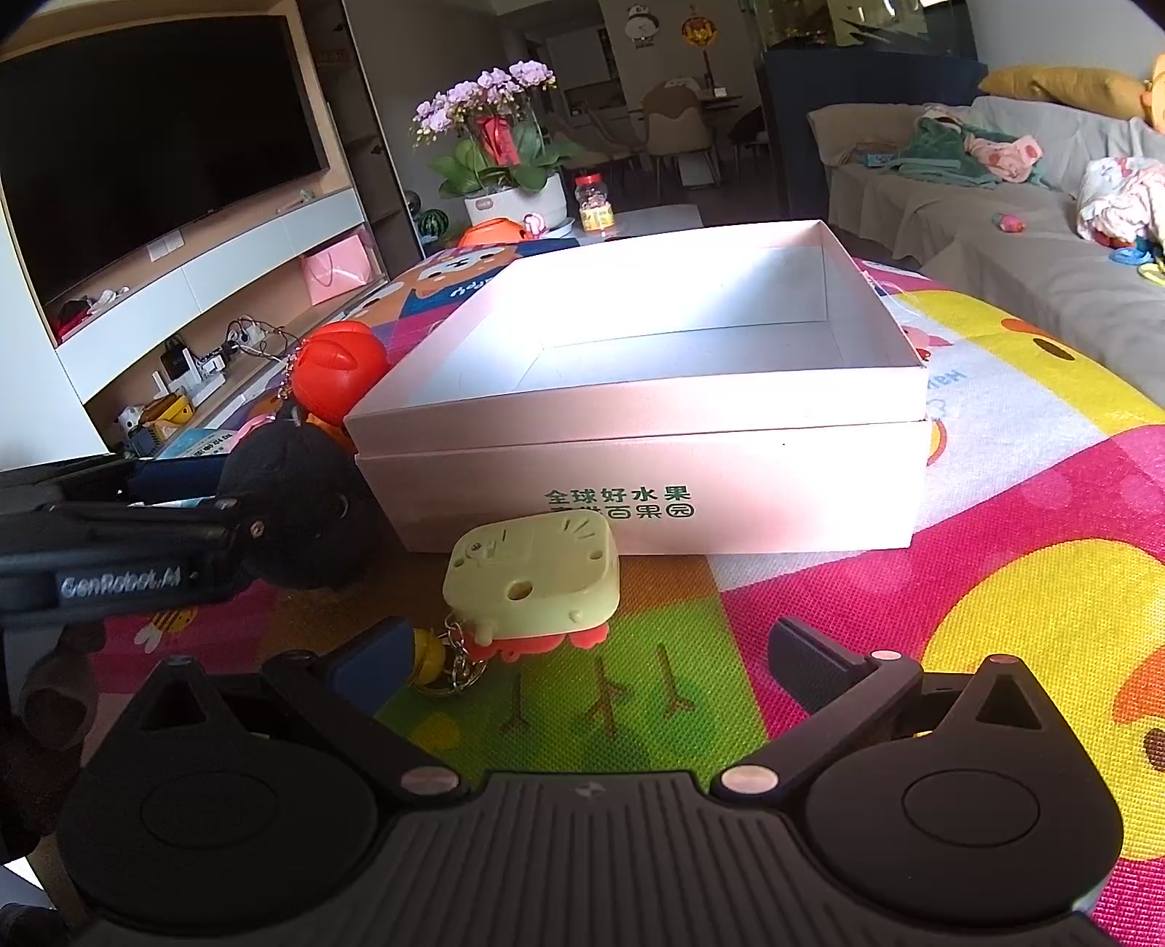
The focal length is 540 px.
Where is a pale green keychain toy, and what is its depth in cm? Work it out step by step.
Position in the image: (535, 578)
Endpoints: (444, 600), (619, 572)
Apparent size = sqrt((619 - 444)^2 + (600 - 572)^2) = 177 px
True size ≈ 5.6 cm
Depth = focal length * true size / apparent size = 540 * 5.6 / 177 = 17.1 cm
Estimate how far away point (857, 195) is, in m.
1.30
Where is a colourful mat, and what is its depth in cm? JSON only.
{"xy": [946, 583], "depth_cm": 14.9}
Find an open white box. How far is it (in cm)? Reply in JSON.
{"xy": [655, 407], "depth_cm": 15.3}
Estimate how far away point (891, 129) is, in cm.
135.3
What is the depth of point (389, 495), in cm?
20.3
